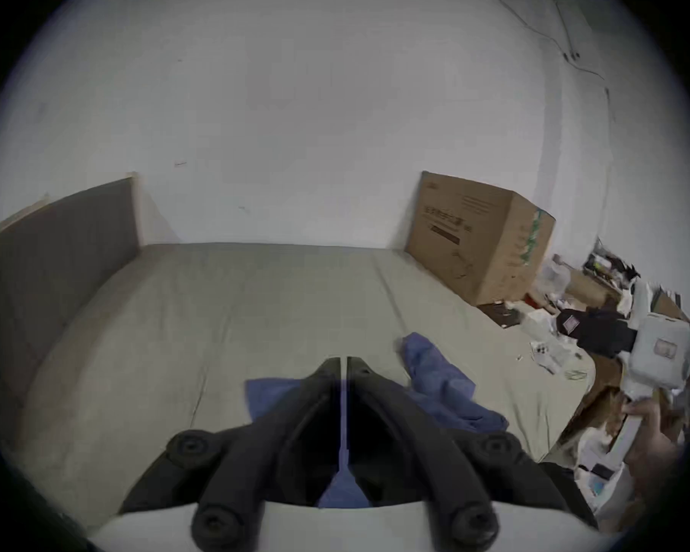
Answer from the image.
How far apart are the spot at 332,157 and the spot at 337,198 in real space, point to point?
207 millimeters

Estimate the camera's range to the spot at 332,157.
939 millimeters

please estimate depth for the spot at 248,155
831 millimeters

Camera distance of the spot at 391,204?
1140 millimeters

Who's closer to the camera, the spot at 180,326 or the spot at 489,310?
The spot at 180,326

